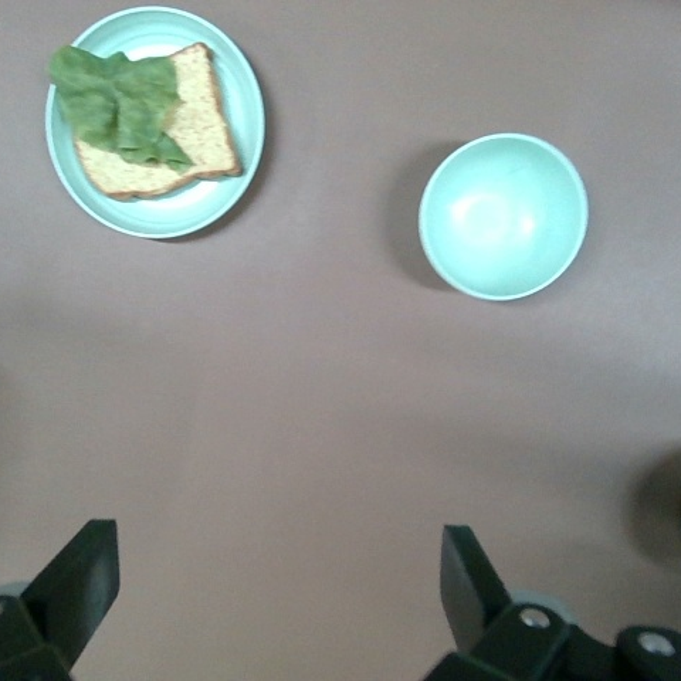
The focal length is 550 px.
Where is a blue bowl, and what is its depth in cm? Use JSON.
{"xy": [504, 205], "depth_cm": 48.9}
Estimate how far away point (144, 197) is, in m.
0.514
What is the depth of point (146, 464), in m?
0.565
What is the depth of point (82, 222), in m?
0.533
